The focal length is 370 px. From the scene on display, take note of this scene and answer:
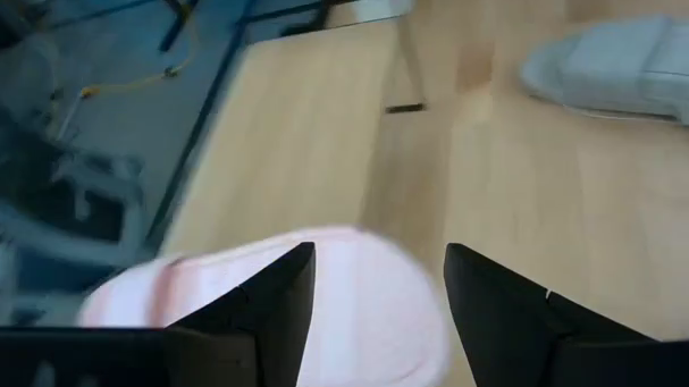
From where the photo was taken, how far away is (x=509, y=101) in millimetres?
467

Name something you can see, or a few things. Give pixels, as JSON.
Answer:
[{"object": "pink slide", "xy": [356, 293]}]

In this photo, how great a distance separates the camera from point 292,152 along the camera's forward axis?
0.350 meters

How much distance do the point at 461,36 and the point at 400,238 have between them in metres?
0.334

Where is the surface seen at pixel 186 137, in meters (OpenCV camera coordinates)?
(-0.885, -0.312, 2.066)

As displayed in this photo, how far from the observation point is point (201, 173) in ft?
1.248

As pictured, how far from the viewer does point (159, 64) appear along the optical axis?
256.1 centimetres

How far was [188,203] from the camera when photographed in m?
0.366

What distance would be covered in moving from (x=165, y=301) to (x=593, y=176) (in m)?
0.420

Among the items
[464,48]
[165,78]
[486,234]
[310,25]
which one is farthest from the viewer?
[165,78]

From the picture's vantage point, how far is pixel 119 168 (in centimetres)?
135.9

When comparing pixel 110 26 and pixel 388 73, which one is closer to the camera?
pixel 388 73

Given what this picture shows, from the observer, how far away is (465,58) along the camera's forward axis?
528 mm

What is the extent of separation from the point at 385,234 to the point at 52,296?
3.791 feet

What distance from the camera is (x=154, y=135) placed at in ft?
7.109

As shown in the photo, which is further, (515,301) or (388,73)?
(388,73)

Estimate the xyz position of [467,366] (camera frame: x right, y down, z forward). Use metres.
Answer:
(0.115, 0.162, 0.342)

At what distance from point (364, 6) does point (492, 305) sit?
62.8 cm
